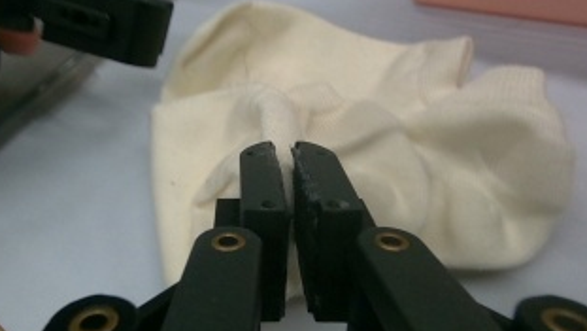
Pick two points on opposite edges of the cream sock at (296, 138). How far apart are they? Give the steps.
True span ≈ 11.6 cm
Opposite edges: (152, 145), (563, 126)
Span in pixels = √((563 - 152)² + (145 - 126)²) = 411 px
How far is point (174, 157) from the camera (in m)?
0.14
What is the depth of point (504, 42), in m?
0.17
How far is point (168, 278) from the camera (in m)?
0.11
